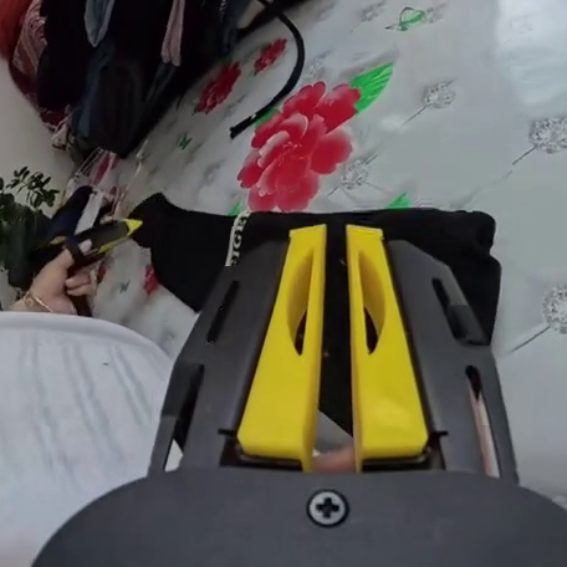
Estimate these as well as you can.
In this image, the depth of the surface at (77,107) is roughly 83.9 centimeters.
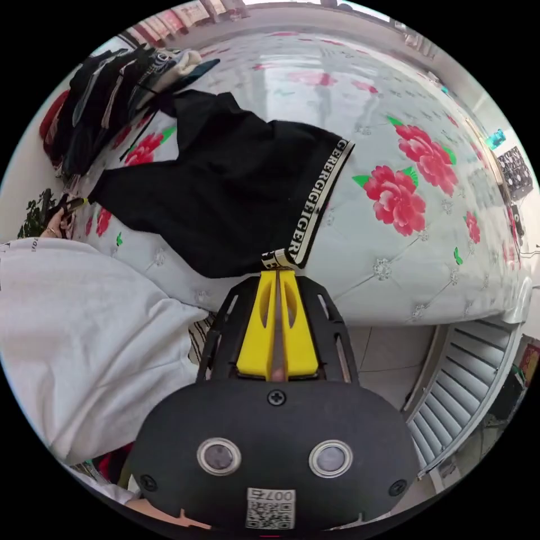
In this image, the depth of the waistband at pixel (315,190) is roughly 22.9 centimeters.
